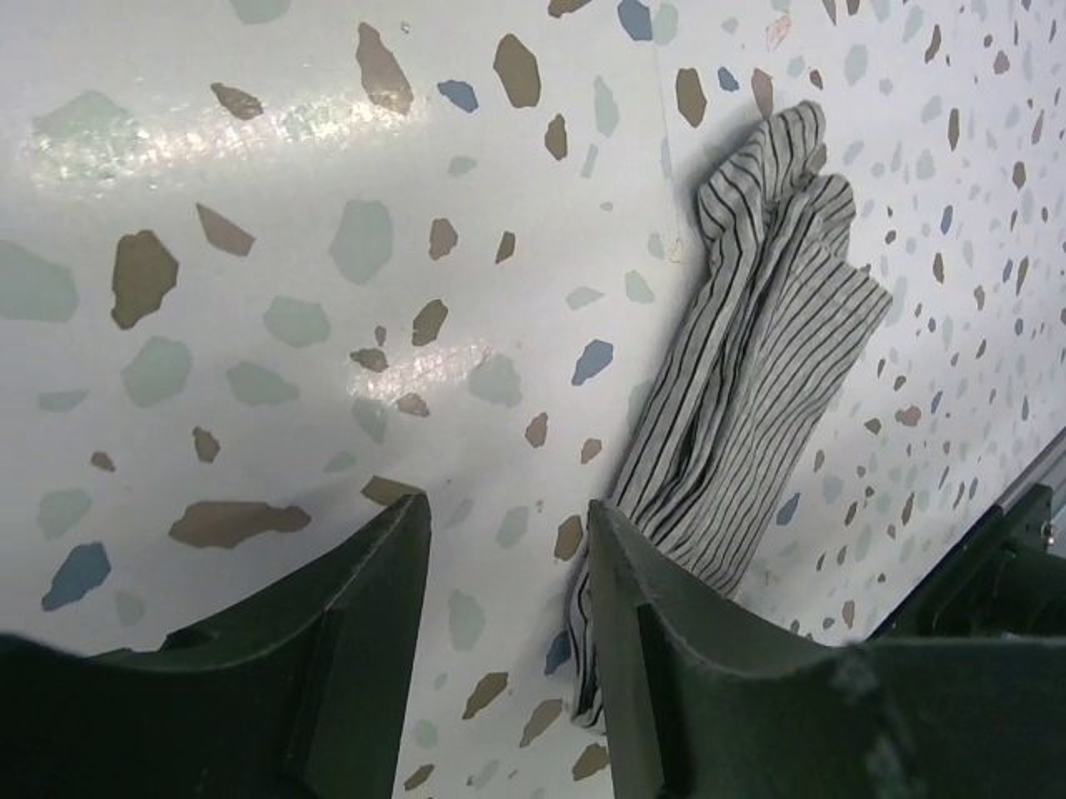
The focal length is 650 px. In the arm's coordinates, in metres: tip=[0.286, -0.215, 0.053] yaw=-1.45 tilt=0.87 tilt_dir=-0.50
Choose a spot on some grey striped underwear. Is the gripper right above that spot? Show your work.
Grey striped underwear: pixel (783, 317)
Where the gripper would land: (424, 468)
Offset right in the picture ≈ 0.148 m
Offset up in the picture ≈ 0.040 m
Picture right, in the arm's axes = (cos(yaw), sin(yaw)) = (cos(-1.45), sin(-1.45)) = (0.121, -0.993)
Picture up, in the arm's axes = (-sin(yaw), cos(yaw)) = (0.993, 0.121)
Move = offset right × picture right + offset up × picture up = 0.148 × (0.121, -0.993) + 0.040 × (0.993, 0.121) = (0.058, -0.142) m
Goal = tip + move = (0.286, -0.215) + (0.058, -0.142) = (0.344, -0.357) m
Distance to move = √(0.058² + (-0.142)²) = 0.153 m
Lined up (within 0.02 m)? 0.153 ≥ 0.02, so no
